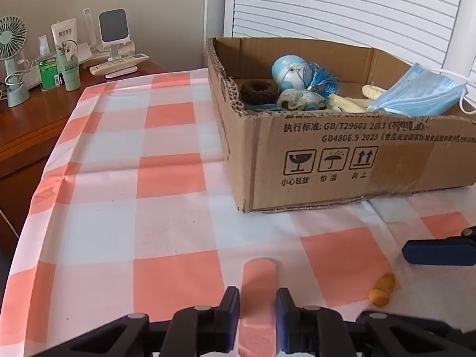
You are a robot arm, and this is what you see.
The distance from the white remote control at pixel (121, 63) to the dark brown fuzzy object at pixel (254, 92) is 17.3 in.
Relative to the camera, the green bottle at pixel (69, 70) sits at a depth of 18.6 in.
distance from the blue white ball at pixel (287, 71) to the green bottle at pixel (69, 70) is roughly 18.4 in
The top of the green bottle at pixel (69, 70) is 1.5 in above the table.
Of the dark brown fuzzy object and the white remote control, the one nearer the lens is the dark brown fuzzy object.
